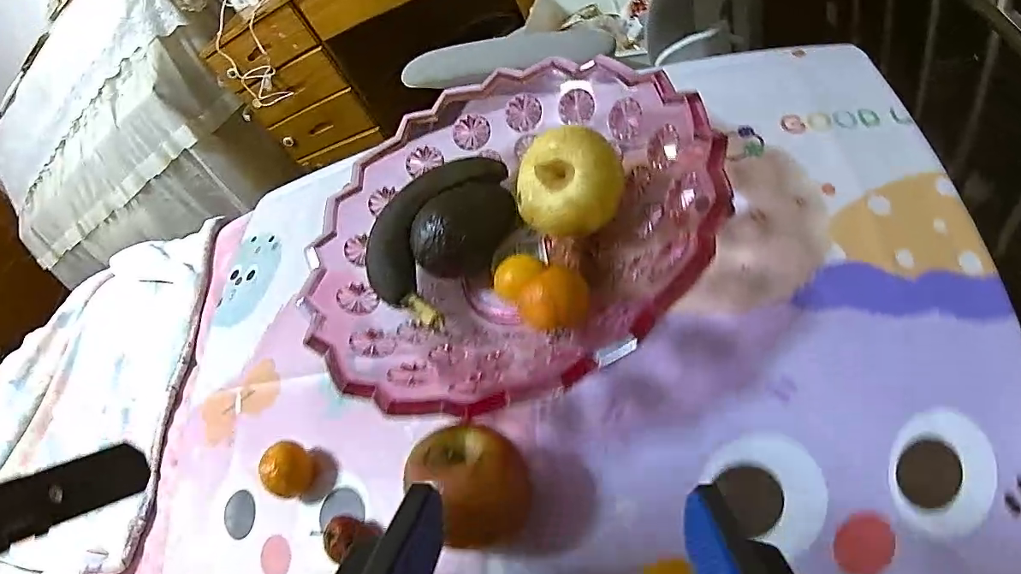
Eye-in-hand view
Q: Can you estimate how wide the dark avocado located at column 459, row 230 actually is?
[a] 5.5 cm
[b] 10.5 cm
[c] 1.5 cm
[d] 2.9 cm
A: [a] 5.5 cm
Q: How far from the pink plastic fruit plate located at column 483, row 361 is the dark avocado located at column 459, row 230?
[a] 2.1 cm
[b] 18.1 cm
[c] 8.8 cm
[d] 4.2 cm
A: [c] 8.8 cm
